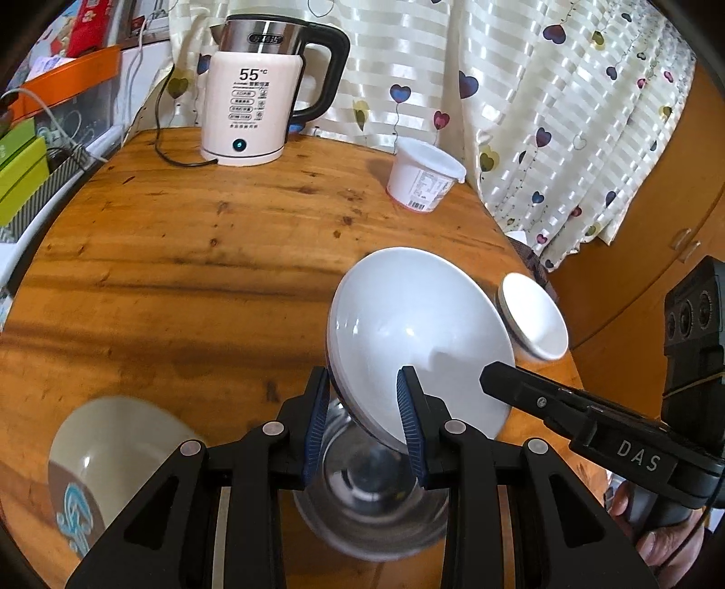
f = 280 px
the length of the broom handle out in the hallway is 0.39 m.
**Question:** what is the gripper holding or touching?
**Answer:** a white bowl

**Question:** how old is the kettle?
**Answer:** can't tell from the photo

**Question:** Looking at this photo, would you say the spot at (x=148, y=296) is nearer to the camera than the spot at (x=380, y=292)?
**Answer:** No

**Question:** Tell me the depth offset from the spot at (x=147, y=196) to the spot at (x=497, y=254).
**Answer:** 0.170 m

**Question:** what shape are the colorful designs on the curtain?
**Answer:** they're shaped like little hearts.

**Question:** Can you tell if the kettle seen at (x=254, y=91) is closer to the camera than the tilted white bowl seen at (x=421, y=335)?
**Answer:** No

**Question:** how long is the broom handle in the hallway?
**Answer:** 0.39 m

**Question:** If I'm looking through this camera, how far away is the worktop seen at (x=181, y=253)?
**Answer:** 0.236 m

